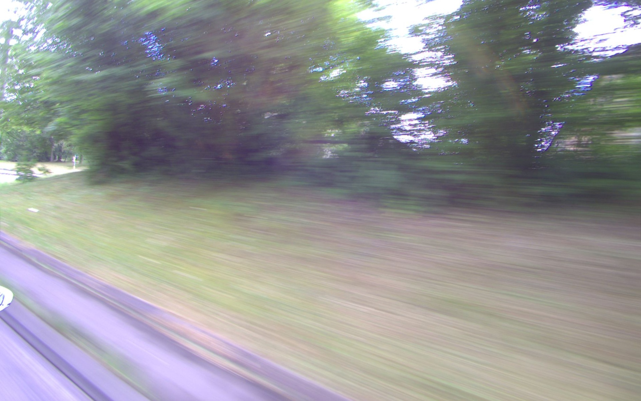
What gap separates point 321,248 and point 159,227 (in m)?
3.52

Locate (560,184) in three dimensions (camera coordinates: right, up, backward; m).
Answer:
(3.90, 0.38, -5.38)

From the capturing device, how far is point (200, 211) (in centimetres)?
715

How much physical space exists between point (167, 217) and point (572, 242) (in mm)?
7093

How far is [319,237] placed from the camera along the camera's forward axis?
5308 mm

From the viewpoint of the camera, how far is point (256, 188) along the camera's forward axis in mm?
8041

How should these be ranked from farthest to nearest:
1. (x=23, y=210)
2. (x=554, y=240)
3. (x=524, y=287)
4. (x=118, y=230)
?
(x=23, y=210) > (x=118, y=230) > (x=554, y=240) > (x=524, y=287)

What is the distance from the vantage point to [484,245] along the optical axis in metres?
4.40

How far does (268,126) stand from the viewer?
8.61 meters

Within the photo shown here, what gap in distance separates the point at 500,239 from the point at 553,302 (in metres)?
1.23

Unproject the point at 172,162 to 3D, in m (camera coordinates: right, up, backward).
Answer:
(-5.11, 1.55, -11.25)

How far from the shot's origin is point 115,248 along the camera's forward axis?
5.63 meters

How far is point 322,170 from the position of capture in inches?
284

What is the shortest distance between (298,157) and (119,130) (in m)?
6.06

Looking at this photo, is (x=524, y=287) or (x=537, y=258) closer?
(x=524, y=287)

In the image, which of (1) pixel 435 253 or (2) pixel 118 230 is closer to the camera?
(1) pixel 435 253

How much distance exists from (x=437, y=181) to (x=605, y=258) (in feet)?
8.01

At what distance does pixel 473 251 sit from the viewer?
4317mm

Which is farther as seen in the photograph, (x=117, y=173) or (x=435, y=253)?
(x=117, y=173)

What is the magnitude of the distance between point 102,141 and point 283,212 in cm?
760

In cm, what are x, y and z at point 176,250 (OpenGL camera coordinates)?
(-240, -65, -542)

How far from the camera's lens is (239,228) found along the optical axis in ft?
20.0

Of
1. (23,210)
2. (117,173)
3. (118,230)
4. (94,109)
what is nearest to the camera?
(118,230)
